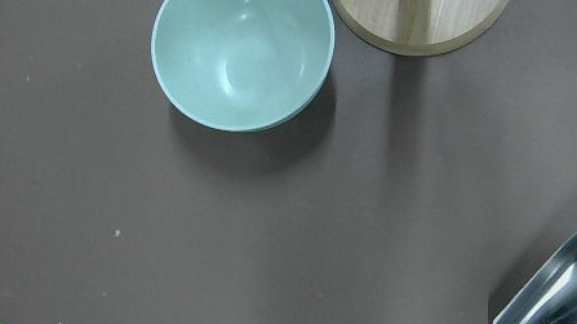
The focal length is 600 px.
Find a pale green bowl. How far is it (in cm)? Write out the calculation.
Pixel: (244, 39)
Edges: (151, 41), (333, 41)
Apparent size = 333 - 151 = 182 px
Physical size ≈ 13.3 cm
Distance = focal length · physical size / apparent size = 600 · 13.3 / 182 = 43.8 cm
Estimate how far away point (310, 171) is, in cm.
46.8
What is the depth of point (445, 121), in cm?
46.1
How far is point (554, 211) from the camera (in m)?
0.44
